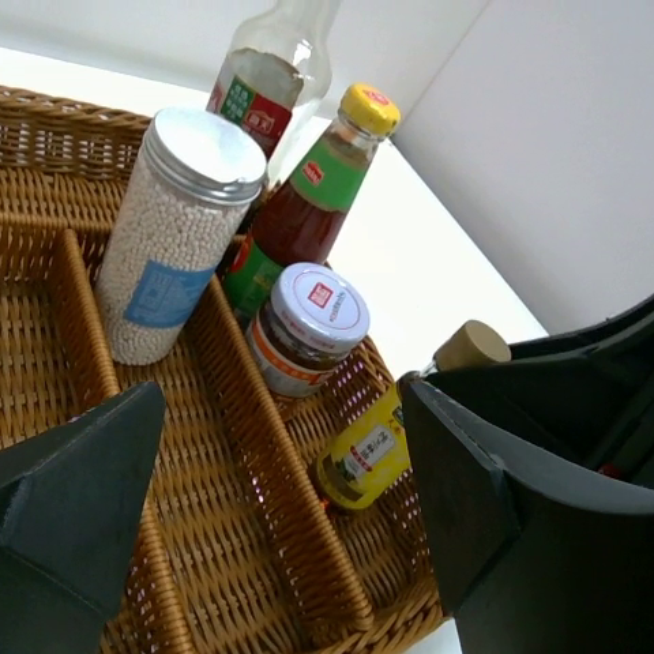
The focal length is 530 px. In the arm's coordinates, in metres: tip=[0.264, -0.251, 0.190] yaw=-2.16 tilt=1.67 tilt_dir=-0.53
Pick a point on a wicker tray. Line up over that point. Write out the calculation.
Wicker tray: at (243, 568)
Spot straight below the gripper: (154, 547)
Gap right in the picture ≈ 0.062 m
Gap up in the picture ≈ 0.022 m (measured parallel to the ground, though from here the point appears below the landing spot)
Picture right, in the arm's axes = (cos(yaw), sin(yaw)) = (cos(-2.16), sin(-2.16)) = (-0.556, -0.831)
Picture up, in the arm's axes = (-sin(yaw), cos(yaw)) = (0.831, -0.556)
Move = gap right * picture right + gap up * picture up = 0.062 * (-0.556, -0.831) + 0.022 * (0.831, -0.556) = (-0.016, -0.064) m
Target = tip + move = (0.264, -0.251) + (-0.016, -0.064) = (0.248, -0.315) m
Length of the move = sqrt((-0.016)^2 + (-0.064)^2) = 0.066 m
Lined up to begin with (within 0.02 m)? 0.066 >= 0.02, so no
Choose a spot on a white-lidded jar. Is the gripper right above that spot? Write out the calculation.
White-lidded jar: at (196, 177)
Spot straight below the gripper: (154, 547)
Gap right in the picture ≈ -0.036 m (measured parallel to the ground, though from here the point appears right of the landing spot)
Gap up in the picture ≈ 0.121 m
Picture right, in the arm's axes = (cos(yaw), sin(yaw)) = (cos(-2.16), sin(-2.16)) = (-0.556, -0.831)
Picture up, in the arm's axes = (-sin(yaw), cos(yaw)) = (0.831, -0.556)
Move = gap right * picture right + gap up * picture up = -0.036 * (-0.556, -0.831) + 0.121 * (0.831, -0.556) = (0.121, -0.037) m
Target = tip + move = (0.264, -0.251) + (0.121, -0.037) = (0.385, -0.288) m
Length of the move = sqrt(0.121^2 + (-0.037)^2) = 0.127 m
Lined up (within 0.02 m)? 0.127 >= 0.02, so no
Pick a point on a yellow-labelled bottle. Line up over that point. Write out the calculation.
Yellow-labelled bottle: at (364, 459)
Spot straight below the gripper: (154, 547)
Gap right in the picture ≈ 0.099 m
Gap up in the picture ≈ 0.063 m
Picture right, in the arm's axes = (cos(yaw), sin(yaw)) = (cos(-2.16), sin(-2.16)) = (-0.556, -0.831)
Picture up, in the arm's axes = (-sin(yaw), cos(yaw)) = (0.831, -0.556)
Move = gap right * picture right + gap up * picture up = 0.099 * (-0.556, -0.831) + 0.063 * (0.831, -0.556) = (-0.003, -0.117) m
Target = tip + move = (0.264, -0.251) + (-0.003, -0.117) = (0.261, -0.368) m
Length of the move = sqrt((-0.003)^2 + (-0.117)^2) = 0.117 m
Lined up to begin with (within 0.02 m)? 0.117 >= 0.02, so no
